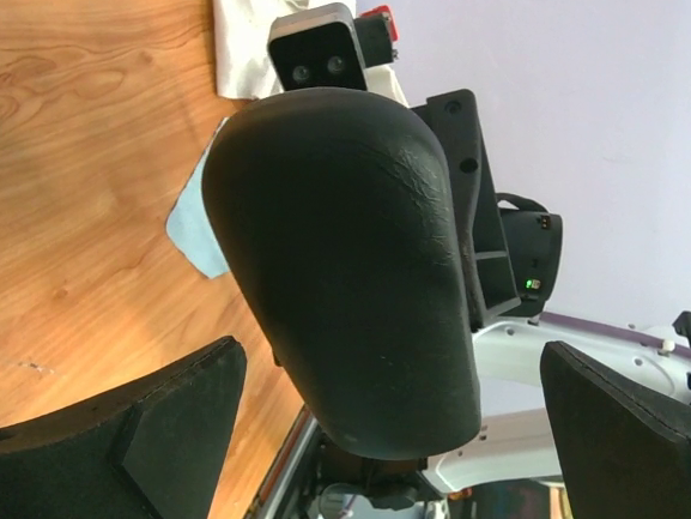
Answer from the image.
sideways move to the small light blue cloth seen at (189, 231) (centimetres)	left by 16.4
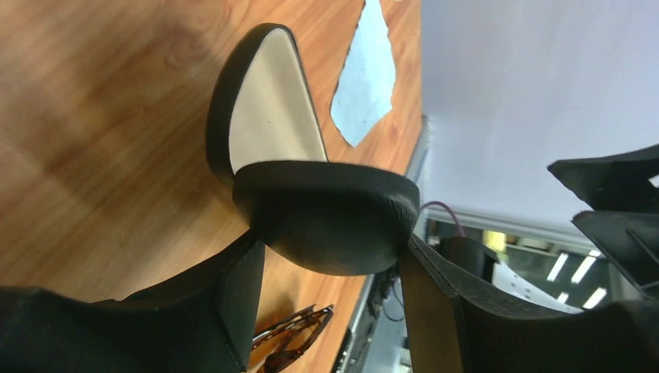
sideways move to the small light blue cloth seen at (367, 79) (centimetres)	right by 2.8
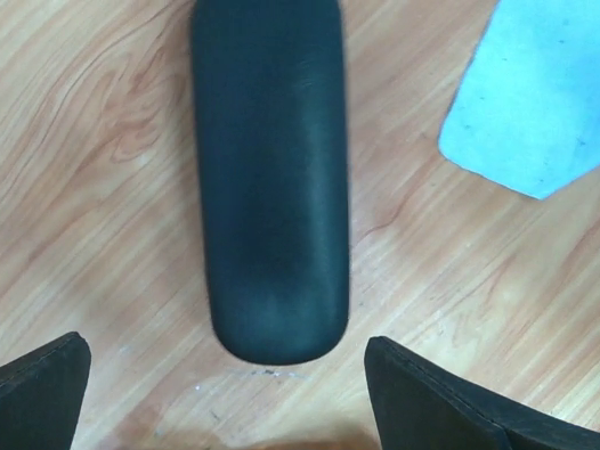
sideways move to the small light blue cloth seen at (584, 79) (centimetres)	right by 16.9
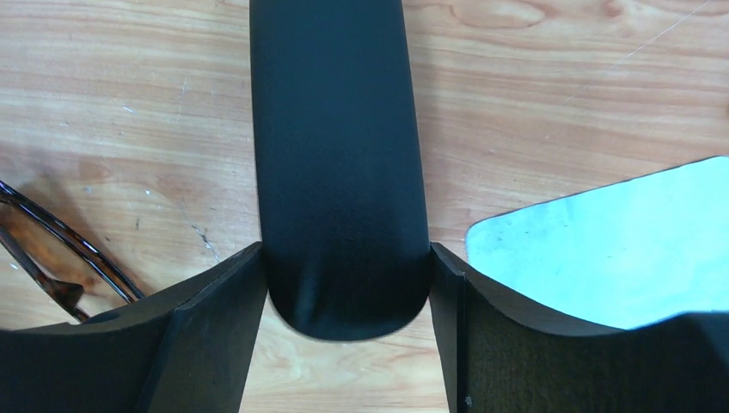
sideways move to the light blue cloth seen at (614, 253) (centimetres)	right by 13.8
